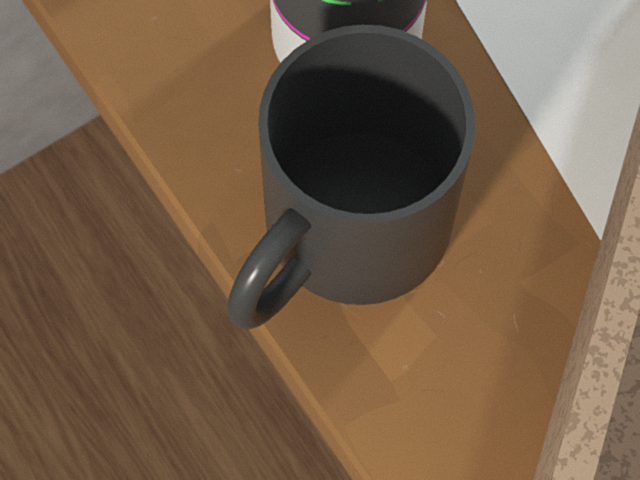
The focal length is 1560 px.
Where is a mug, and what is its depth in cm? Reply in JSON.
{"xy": [359, 156], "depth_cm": 60.2}
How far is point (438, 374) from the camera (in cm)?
57.6
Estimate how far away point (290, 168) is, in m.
0.60
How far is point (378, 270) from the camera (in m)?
0.55
